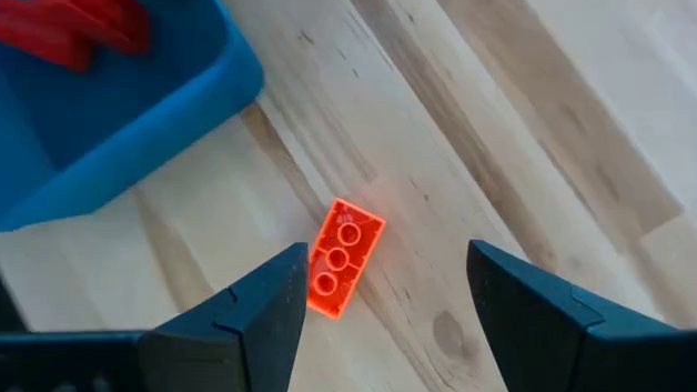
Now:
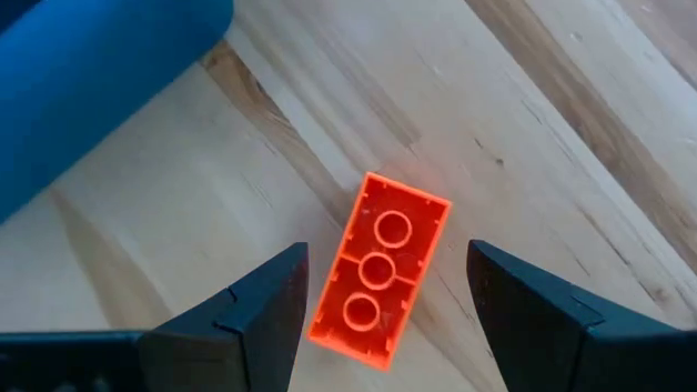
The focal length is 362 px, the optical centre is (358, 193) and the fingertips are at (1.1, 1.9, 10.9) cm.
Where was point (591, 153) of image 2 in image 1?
[484, 197]
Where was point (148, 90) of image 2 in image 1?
[203, 130]
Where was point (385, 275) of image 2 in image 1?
[342, 262]
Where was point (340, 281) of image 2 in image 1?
[314, 263]
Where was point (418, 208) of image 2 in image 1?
[365, 222]
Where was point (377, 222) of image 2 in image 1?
[340, 229]
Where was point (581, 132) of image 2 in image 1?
[479, 182]
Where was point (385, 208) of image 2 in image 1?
[345, 220]
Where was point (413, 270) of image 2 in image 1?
[359, 260]
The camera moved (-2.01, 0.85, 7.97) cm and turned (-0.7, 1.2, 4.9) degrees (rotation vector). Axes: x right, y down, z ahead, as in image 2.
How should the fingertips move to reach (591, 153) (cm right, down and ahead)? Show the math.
Same point in image 1: (484, 197)
Lens distortion: small
Without the rotation = (484, 197) rotated by (0.7, -1.2, -4.9) degrees = (475, 182)
Parallax in x = 475 - 591 = -116 px
Pixels from centre = 475 - 358 = 117 px
Depth = (focal length * move right - pixels from centre * move ahead) / parallax = (362 * (-2.01) - 117 * 7.97) / (-116) = (-727.62 - 932.49) / (-116) = -1660.11 / (-116) = 14.3 cm
Right of the camera = (x - centre x) * depth / focal length = (591 - 358) * 14.3 / 362 = 9.2 cm
Down from the camera = (y - centre y) * depth / focal length = (153 - 193) * 14.3 / 362 = -1.6 cm
From the fingertips = (right, down, depth) - fingertips = (9.2, -1.6, 14.3) - (1.1, 1.9, 10.9) = (8.1, -3.5, 3.4) cm
Between the fingers? no
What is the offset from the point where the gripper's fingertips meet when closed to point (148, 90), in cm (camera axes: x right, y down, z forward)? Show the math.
Same point in image 1: (203, 130)
Lens distortion: small
Without the rotation = (203, 130) rotated by (0.7, -1.2, -4.9) degrees = (189, 139)
Parallax in y = 139 - 90 = 49 px
Pixels from centre = 139 - 193 = -54 px
Depth = (focal length * move down - pixels from centre * move ahead) / parallax = (362 * 0.85 - (-54) * 7.97) / 49 = (307.7 - (-430.38)) / 49 = 738.08 / 49 = 15.1 cm
Right of the camera ≈ -8.9 cm
Down from the camera ≈ -4.4 cm
From the fingertips = (right, down, depth) - fingertips = (-8.9, -4.4, 15.1) - (1.1, 1.9, 10.9) = (-10.0, -6.3, 4.2) cm
Between the fingers? no
